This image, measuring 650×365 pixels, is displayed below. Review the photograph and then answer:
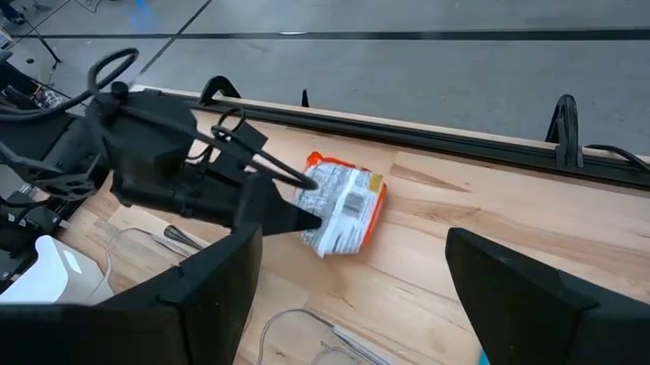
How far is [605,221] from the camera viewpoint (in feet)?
1.073

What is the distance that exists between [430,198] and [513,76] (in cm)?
151.7

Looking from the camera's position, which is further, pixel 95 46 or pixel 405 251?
pixel 95 46

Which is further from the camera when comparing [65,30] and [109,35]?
[65,30]

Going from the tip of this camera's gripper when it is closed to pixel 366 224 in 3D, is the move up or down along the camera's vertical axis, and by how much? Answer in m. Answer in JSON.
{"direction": "down", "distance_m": 0.028}

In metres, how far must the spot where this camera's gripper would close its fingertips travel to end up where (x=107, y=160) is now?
0.259

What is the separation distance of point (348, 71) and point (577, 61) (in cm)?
114.9

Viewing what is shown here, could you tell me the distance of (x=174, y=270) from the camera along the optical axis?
0.234ft

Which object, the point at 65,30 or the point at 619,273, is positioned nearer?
the point at 619,273

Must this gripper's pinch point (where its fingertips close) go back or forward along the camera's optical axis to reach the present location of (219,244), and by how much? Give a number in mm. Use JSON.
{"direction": "back", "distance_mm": 23}

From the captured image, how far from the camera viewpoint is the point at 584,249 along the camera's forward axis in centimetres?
32.0

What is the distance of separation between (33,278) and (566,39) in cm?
216.0

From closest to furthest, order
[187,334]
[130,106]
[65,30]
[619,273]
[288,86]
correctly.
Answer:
[187,334]
[130,106]
[619,273]
[288,86]
[65,30]

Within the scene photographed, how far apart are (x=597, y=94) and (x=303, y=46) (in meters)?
1.737

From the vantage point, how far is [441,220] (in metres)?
0.384

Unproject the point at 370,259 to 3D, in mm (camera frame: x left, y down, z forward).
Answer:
(-52, 88, 387)

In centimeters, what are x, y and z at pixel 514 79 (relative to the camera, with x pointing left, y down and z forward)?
(-90.9, -50.5, 157.6)

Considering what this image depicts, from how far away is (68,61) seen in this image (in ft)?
12.163

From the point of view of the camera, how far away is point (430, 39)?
1.947m

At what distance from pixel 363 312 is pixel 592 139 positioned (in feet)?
4.601

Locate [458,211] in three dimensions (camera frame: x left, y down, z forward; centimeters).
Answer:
(-15.5, 3.2, 38.3)

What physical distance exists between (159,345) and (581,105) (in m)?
1.763

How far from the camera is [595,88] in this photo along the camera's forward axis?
4.610ft

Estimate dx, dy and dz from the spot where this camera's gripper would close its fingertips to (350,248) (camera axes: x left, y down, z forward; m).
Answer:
(-0.018, 0.055, 0.268)

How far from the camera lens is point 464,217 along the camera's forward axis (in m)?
0.377

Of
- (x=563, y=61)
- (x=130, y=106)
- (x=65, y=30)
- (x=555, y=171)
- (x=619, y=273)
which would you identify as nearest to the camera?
(x=130, y=106)

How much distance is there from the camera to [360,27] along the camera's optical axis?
225.3cm
